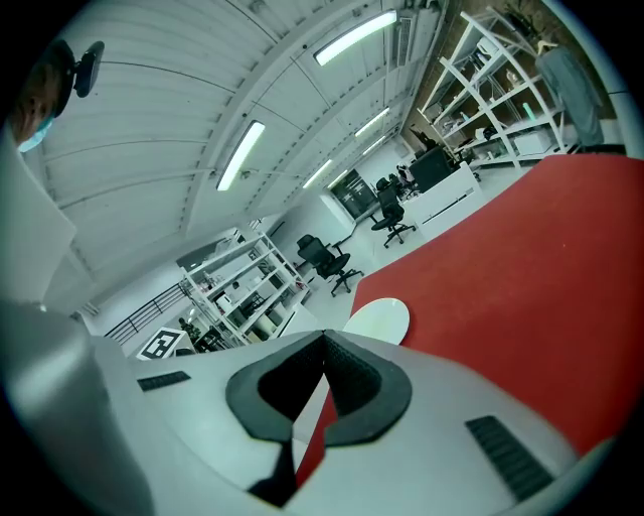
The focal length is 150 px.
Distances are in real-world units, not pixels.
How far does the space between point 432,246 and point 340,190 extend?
4.05 meters

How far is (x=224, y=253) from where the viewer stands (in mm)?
2000

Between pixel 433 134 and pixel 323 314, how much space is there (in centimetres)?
447.4

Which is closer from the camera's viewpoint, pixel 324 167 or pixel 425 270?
pixel 425 270

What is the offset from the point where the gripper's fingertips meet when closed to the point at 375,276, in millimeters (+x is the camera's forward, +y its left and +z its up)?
(261, -123, 11)

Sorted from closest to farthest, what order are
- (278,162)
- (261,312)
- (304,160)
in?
(261,312) < (278,162) < (304,160)

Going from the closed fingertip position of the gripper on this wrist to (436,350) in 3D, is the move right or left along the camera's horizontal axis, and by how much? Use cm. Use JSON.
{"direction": "right", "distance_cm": 12.0}

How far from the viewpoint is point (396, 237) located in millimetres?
2252

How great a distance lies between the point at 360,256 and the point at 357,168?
8.477 feet

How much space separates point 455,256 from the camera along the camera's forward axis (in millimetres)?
212

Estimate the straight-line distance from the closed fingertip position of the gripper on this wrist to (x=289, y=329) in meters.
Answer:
0.28

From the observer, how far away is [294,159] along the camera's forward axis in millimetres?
2461

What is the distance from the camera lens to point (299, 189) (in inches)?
158.21

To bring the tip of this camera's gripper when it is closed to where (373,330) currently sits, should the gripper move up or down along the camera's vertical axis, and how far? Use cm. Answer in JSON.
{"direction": "down", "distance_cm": 5.6}

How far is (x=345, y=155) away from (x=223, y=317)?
171.87 inches

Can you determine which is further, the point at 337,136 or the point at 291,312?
the point at 337,136

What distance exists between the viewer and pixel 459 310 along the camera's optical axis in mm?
141

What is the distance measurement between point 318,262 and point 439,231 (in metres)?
1.72

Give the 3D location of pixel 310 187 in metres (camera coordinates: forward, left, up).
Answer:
(3.950, 0.511, 1.968)

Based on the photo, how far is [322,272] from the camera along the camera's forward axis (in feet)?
6.65

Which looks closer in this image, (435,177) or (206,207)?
(435,177)

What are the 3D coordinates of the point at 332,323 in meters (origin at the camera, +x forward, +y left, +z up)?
(1.581, -0.038, -0.688)

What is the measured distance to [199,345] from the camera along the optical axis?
2.13 metres

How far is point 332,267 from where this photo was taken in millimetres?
2010

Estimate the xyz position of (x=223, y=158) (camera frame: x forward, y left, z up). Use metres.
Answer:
(1.502, 1.333, 1.278)

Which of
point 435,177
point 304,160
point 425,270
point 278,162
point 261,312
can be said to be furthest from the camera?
point 304,160

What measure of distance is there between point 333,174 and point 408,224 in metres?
2.60
